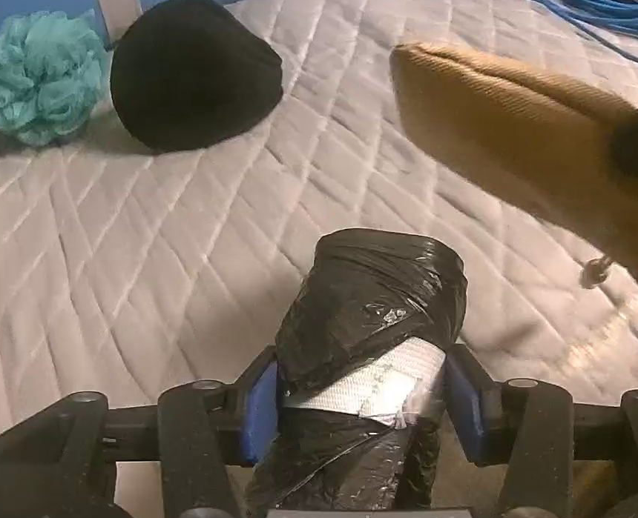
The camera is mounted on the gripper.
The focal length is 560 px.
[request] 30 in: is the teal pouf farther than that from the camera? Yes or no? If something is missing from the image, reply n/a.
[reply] No
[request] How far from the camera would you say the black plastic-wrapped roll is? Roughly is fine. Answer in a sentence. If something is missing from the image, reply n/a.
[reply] The depth at the black plastic-wrapped roll is 6 in.
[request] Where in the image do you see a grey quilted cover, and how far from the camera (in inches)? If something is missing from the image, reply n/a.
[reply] (73,257), 14 in
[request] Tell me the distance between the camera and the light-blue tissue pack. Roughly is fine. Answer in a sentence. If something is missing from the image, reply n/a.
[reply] n/a
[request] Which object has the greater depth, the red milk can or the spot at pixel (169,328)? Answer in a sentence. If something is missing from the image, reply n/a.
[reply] n/a
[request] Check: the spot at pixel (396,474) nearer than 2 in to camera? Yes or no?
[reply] No
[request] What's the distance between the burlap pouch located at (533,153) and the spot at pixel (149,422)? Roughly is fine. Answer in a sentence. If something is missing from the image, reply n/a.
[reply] From the burlap pouch located at (533,153) to the spot at pixel (149,422) it is 5 in.
